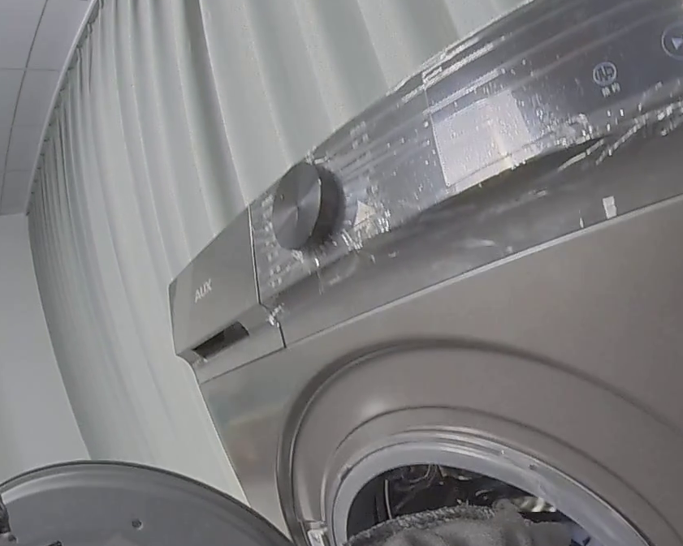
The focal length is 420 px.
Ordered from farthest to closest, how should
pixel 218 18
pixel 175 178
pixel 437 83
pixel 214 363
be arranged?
pixel 175 178
pixel 218 18
pixel 214 363
pixel 437 83

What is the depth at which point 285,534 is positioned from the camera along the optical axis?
1.385 feet

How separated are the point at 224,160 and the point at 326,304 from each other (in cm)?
116.3

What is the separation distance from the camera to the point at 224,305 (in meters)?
0.392

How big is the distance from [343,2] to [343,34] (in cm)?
10.4

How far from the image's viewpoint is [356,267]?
0.273 m

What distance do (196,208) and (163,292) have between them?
0.426 m

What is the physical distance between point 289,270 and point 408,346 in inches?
4.13

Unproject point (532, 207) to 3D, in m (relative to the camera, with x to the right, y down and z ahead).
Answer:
(0.089, -0.034, 0.189)

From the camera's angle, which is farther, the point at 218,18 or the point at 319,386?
the point at 218,18

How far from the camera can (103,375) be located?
8.052 ft

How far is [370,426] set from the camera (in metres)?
0.312

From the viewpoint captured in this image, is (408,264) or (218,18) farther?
(218,18)

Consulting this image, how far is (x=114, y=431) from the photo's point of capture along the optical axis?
2.496m

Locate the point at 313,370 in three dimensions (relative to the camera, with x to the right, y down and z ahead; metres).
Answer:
(-0.023, 0.074, 0.327)

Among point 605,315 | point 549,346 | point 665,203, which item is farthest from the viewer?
point 549,346

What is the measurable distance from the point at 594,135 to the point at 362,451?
26.9 centimetres

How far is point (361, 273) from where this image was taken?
0.273 meters

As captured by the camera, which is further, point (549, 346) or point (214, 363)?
point (214, 363)

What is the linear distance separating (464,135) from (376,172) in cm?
6.2

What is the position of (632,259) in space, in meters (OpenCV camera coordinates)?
(0.126, -0.010, 0.158)

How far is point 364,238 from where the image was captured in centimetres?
25.9

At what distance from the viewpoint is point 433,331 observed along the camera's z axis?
0.242 meters
